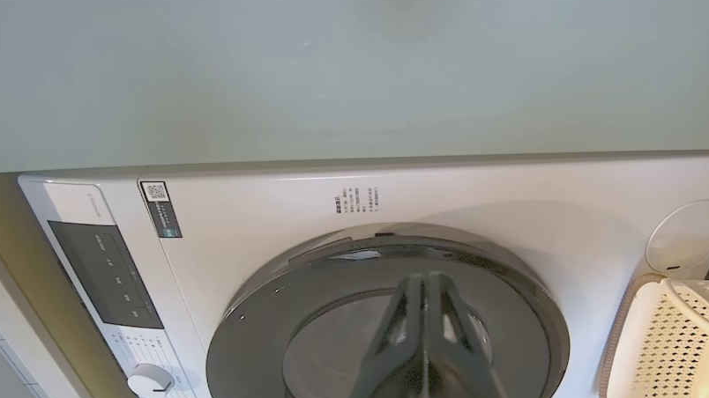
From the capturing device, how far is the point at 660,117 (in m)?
0.409

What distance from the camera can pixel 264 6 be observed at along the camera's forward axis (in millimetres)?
379

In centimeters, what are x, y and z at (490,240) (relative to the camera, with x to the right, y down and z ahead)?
(15.8, 4.8, 48.3)

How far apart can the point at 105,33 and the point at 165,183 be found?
0.135 metres

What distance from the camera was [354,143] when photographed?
0.430 metres

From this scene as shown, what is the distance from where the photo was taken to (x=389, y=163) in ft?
1.477

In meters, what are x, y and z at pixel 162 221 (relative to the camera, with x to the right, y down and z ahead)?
(-0.192, 0.024, 0.473)

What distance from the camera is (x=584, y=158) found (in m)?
0.437

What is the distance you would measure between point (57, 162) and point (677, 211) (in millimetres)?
662

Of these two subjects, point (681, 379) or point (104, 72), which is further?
point (681, 379)

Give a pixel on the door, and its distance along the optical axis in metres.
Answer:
(254, 357), 0.547 metres

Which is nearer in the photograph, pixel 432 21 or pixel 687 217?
pixel 432 21

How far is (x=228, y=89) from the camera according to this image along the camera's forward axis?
0.411 meters

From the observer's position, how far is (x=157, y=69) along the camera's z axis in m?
0.405

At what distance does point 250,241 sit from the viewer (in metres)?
0.485

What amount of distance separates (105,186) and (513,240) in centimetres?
42.5

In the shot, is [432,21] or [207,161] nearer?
[432,21]

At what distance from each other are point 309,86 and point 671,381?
643 mm
